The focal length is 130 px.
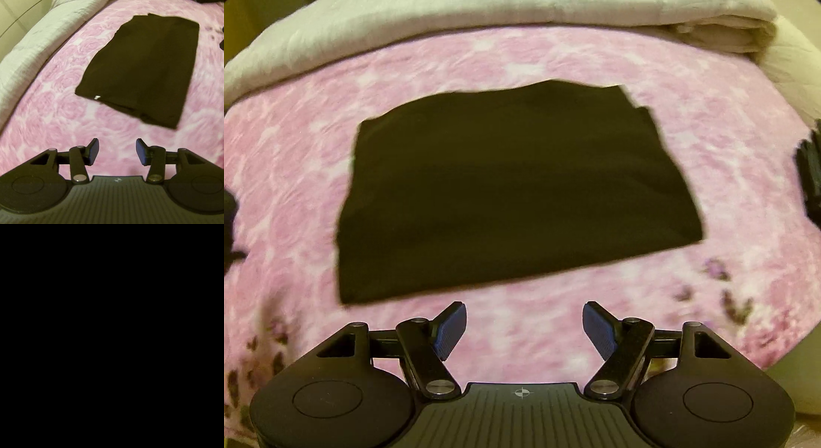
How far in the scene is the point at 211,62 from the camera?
292 millimetres

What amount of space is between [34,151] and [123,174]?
32.6 cm

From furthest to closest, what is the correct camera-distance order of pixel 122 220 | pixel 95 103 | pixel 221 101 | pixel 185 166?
pixel 95 103 → pixel 221 101 → pixel 185 166 → pixel 122 220

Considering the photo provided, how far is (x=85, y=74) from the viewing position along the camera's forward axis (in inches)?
16.64

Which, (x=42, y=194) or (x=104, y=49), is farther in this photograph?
(x=104, y=49)

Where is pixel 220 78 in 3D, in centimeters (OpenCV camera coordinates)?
(31.2, -9.9, 26.6)

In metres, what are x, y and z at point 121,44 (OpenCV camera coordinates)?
(0.032, -0.246, 0.431)

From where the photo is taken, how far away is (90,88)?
39.0cm

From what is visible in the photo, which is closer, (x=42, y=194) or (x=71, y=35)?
(x=42, y=194)

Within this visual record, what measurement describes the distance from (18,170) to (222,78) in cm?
44.9

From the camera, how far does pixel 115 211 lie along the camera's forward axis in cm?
4.1

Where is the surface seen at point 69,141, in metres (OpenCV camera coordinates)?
(-0.124, 0.086, 0.354)

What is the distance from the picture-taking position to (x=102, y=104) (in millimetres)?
361

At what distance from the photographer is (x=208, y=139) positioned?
22.6cm

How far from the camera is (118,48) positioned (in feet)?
1.403

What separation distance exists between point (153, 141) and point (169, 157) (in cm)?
19.1

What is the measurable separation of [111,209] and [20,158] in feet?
1.757

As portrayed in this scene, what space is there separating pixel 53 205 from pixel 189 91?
13.59 inches

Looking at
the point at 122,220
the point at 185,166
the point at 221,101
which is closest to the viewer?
the point at 122,220

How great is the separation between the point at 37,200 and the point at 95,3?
901 millimetres

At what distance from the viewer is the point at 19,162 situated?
394 millimetres

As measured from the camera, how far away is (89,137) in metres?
0.337

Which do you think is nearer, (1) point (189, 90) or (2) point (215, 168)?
(2) point (215, 168)
